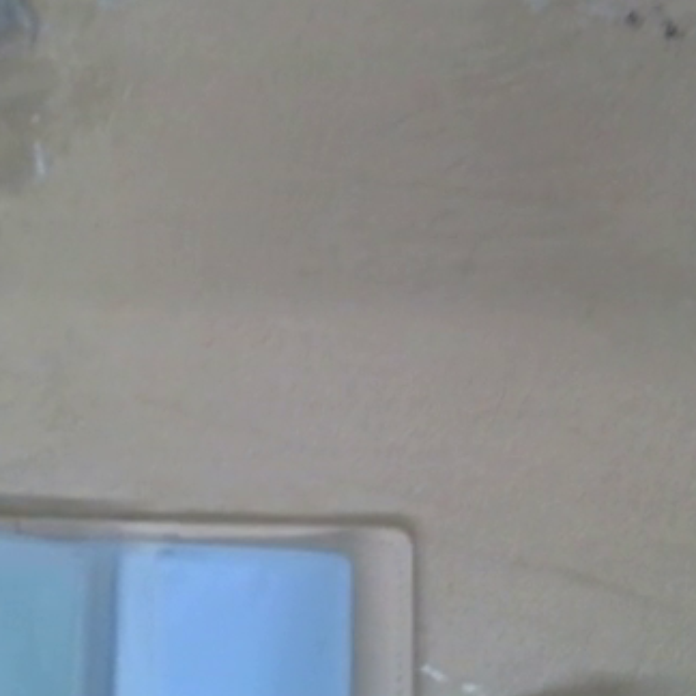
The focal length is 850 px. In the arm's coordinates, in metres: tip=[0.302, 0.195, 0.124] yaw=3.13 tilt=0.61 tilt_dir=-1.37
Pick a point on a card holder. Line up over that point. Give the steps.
Card holder: pixel (114, 682)
Going straight down, the gripper lands at: (443, 512)
Error right in the image ≈ -0.080 m
Error up in the image ≈ -0.042 m
Image right, in the arm's axes = (cos(yaw), sin(yaw)) = (cos(3.13), sin(3.13)) = (-1.000, 0.012)
Image up, in the arm's axes = (-sin(yaw), cos(yaw)) = (-0.012, -1.000)
Move = error right × image right + error up × image up = -0.080 × (-1.000, 0.012) + (-0.042) × (-0.012, -1.000) = (0.081, 0.041) m
Goal = tip + move = (0.302, 0.195) + (0.081, 0.041) = (0.383, 0.236) m
Length of the move = √(0.081² + 0.041²) = 0.091 m
Lined up to begin with (within 0.02 m)? 0.091 ≥ 0.02, so no
